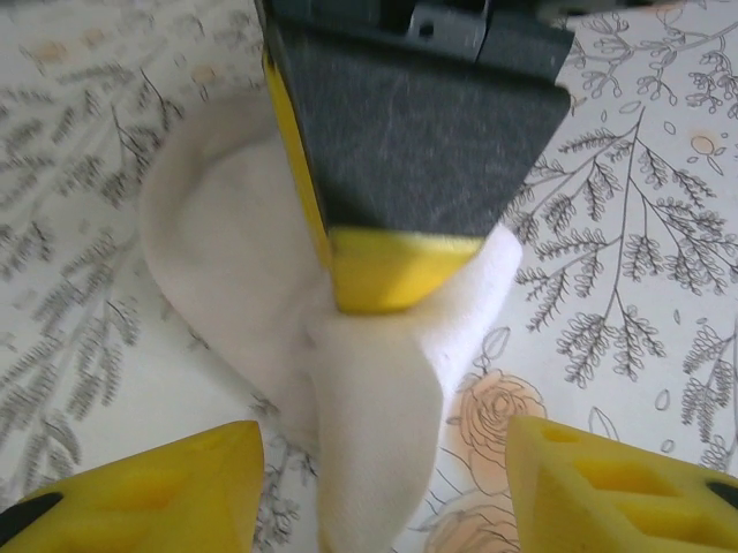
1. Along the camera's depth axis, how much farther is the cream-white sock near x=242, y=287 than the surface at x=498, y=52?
2.1 inches
